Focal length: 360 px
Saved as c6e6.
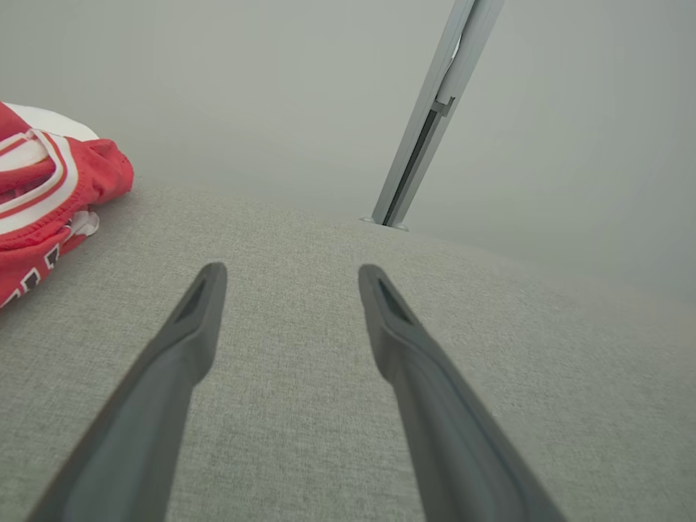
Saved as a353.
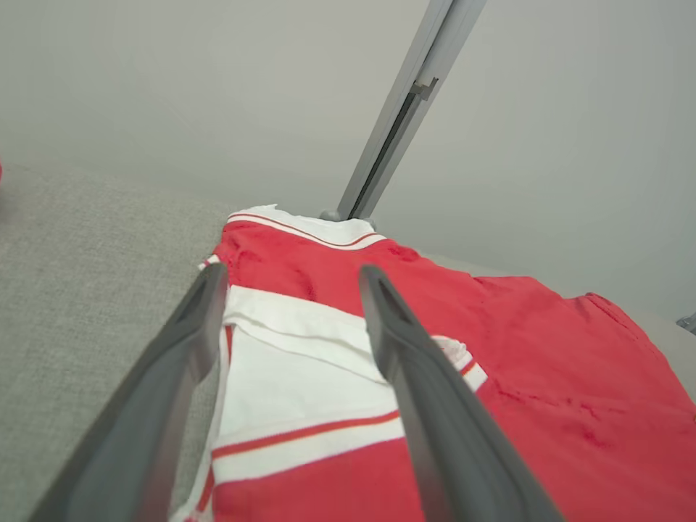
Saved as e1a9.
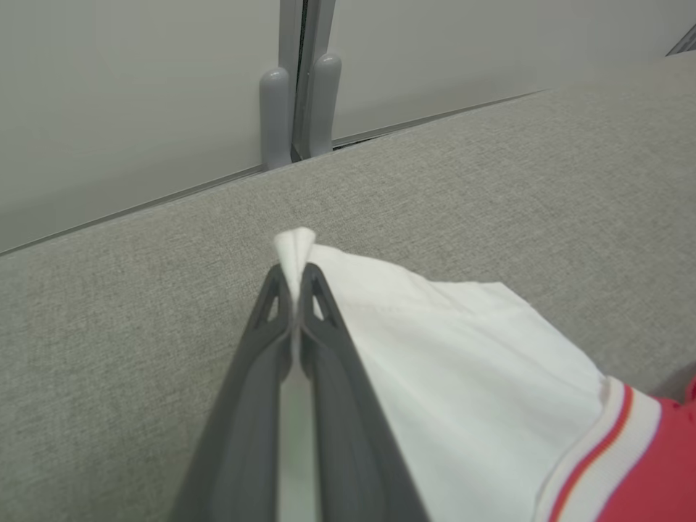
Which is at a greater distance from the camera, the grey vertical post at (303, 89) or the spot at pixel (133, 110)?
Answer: The grey vertical post at (303, 89).
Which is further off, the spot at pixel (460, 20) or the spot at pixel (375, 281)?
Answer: The spot at pixel (460, 20).
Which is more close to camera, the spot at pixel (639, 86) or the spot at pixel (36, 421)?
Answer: The spot at pixel (36, 421).
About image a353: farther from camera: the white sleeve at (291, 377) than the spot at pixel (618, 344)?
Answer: Nope.
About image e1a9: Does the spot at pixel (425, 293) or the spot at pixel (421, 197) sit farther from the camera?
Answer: The spot at pixel (421, 197).
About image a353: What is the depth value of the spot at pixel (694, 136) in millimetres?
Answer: Approximately 695 millimeters.
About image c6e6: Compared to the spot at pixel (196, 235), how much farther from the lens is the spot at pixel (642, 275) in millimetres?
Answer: Approximately 610 millimeters.
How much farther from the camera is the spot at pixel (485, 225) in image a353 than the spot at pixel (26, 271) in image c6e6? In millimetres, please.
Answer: 572 millimeters.
